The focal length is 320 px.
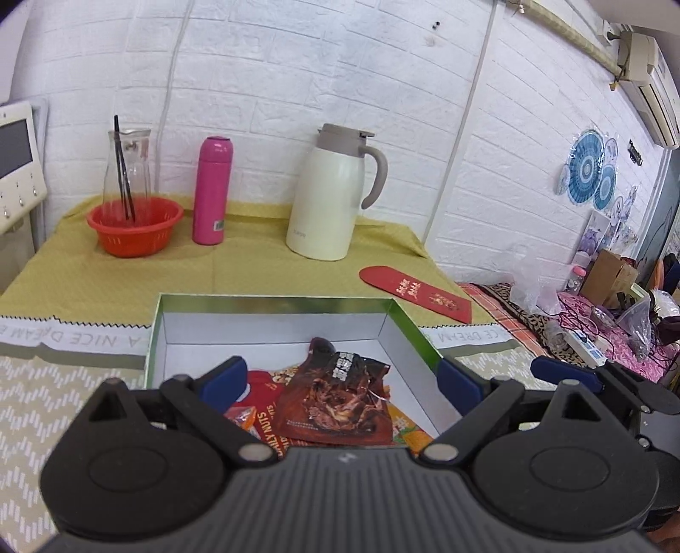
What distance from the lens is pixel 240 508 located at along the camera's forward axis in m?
0.040

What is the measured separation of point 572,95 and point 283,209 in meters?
1.020

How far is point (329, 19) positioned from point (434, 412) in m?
0.694

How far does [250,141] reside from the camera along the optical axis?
56.1cm

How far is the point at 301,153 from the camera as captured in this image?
2.004 feet

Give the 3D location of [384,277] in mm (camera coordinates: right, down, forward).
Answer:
(66, -10, 605)

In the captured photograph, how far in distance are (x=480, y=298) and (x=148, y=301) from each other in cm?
79.5

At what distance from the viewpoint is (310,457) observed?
0.056 metres

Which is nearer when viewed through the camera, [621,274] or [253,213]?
[253,213]

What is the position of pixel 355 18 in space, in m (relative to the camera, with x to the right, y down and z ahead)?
(0.009, -0.542, 0.479)

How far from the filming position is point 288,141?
1.927ft

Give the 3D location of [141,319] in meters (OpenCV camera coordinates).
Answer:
(-0.258, 0.045, 0.328)

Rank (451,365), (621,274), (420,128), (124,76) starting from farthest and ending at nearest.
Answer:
(621,274) → (420,128) → (124,76) → (451,365)

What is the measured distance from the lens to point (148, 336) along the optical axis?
31.1cm

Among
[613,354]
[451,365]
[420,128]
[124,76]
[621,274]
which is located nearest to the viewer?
[451,365]

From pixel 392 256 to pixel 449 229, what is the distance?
229mm

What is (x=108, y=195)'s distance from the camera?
0.394 m

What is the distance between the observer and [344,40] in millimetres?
503

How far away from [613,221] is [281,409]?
171.9cm

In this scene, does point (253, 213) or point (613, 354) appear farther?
point (613, 354)

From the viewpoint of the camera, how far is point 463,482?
1.88 inches

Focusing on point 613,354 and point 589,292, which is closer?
point 613,354

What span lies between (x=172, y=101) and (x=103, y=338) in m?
0.450
